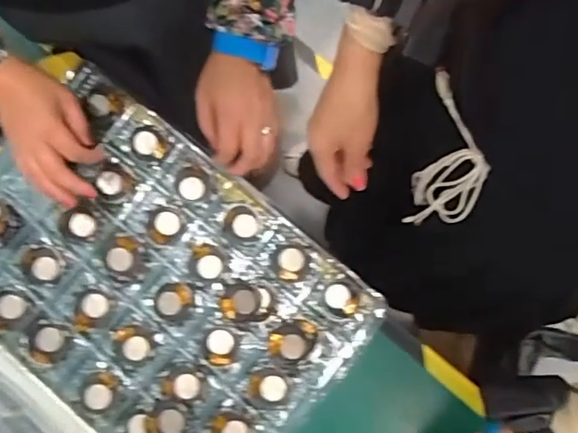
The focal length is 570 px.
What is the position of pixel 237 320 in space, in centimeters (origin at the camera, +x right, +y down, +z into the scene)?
(-5.5, 11.0, 61.1)

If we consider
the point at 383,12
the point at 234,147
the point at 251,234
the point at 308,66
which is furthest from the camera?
the point at 308,66

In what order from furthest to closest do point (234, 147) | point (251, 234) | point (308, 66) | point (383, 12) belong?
point (308, 66)
point (251, 234)
point (234, 147)
point (383, 12)

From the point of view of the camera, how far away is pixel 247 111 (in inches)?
22.88

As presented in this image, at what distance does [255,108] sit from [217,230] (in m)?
0.143

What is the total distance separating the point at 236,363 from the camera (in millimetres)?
612

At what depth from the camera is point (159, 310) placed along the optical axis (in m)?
0.628

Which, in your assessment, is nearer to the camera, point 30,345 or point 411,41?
point 411,41

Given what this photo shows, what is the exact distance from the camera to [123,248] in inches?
24.92

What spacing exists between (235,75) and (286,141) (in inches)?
34.10

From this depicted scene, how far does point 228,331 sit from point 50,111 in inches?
11.27

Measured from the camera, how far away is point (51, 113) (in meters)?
0.564

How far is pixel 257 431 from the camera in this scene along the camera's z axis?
594 millimetres

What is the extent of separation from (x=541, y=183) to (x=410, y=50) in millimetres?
145

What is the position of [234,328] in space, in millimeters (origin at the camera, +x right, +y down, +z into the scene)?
(-59, 121, 619)

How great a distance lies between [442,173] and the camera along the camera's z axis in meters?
0.484

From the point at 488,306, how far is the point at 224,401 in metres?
0.342

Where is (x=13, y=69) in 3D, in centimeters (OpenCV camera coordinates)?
(-26.8, -14.3, 56.1)

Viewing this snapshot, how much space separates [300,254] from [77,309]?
24.9 centimetres

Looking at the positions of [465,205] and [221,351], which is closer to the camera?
[465,205]

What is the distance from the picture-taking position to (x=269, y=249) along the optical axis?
2.077 ft

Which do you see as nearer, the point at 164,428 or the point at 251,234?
the point at 164,428

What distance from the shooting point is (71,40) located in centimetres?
65.6
